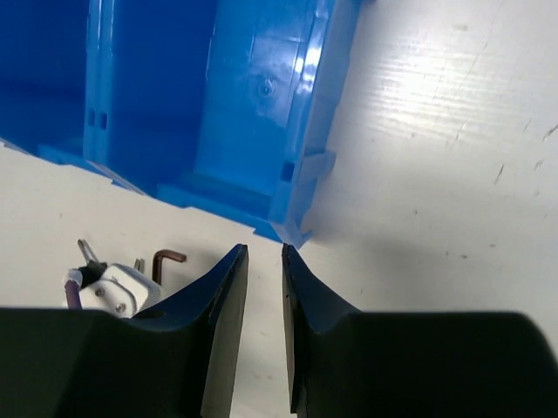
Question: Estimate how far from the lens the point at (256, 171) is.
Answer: 12.7 in

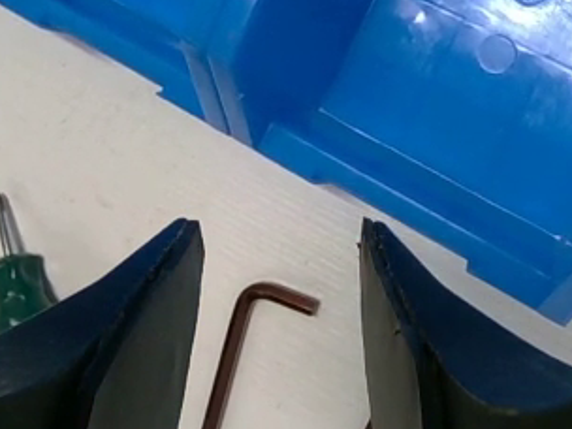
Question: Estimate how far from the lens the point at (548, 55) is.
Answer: 12.3 in

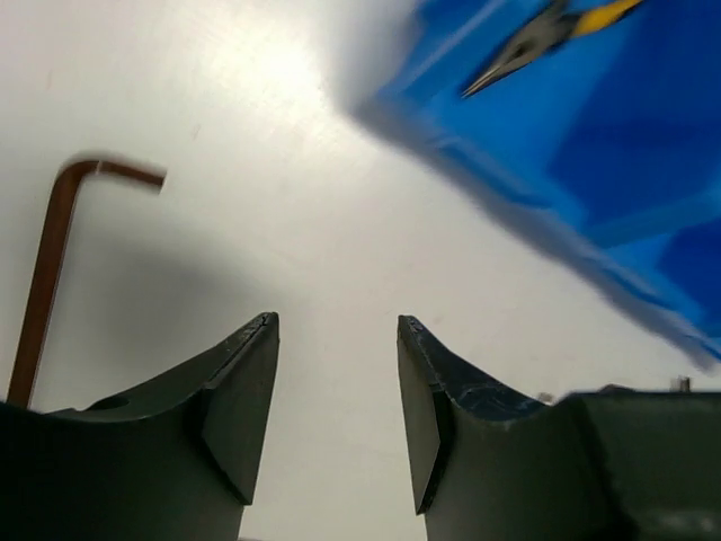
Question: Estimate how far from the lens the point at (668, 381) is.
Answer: 16.8 in

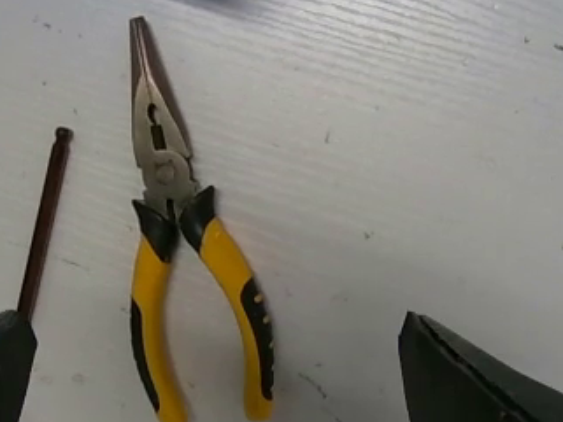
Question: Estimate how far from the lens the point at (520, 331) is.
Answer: 10.8 in

